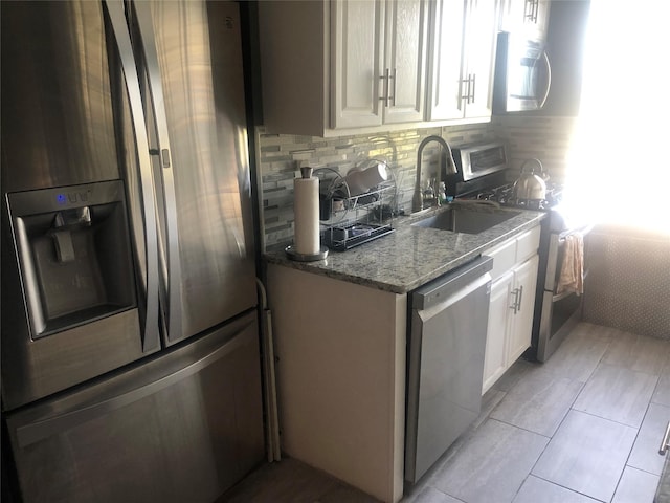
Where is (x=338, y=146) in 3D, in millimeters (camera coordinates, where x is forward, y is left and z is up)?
(2484, -17, 487)

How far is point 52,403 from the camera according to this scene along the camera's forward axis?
1465 millimetres

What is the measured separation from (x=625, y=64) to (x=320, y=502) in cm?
309

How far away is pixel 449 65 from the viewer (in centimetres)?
248

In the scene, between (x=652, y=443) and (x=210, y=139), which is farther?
(x=652, y=443)

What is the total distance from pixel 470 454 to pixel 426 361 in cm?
69

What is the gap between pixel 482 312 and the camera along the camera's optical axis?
7.49 feet

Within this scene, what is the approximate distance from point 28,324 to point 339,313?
1.03 metres

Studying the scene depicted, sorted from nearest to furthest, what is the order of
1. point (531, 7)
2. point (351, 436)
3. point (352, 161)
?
point (351, 436) < point (352, 161) < point (531, 7)

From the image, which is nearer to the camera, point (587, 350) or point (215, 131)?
point (215, 131)

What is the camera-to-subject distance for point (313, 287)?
206cm

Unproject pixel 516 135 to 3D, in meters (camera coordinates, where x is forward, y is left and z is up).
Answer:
(3.82, -1.29, 0.82)

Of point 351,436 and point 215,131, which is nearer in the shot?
point 215,131

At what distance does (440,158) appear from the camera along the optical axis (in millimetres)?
3275

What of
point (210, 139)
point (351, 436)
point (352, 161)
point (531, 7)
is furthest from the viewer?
point (531, 7)

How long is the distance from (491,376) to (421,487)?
0.74 meters

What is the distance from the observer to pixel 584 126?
3.55 metres

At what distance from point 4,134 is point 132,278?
0.51 meters

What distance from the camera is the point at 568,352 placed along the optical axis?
3309 millimetres

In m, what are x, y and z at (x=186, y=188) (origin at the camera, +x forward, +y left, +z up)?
(1.71, 0.47, 0.20)

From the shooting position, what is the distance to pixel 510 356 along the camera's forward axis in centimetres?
288

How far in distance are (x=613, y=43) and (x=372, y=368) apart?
2720mm

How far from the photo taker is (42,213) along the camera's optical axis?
53.4 inches
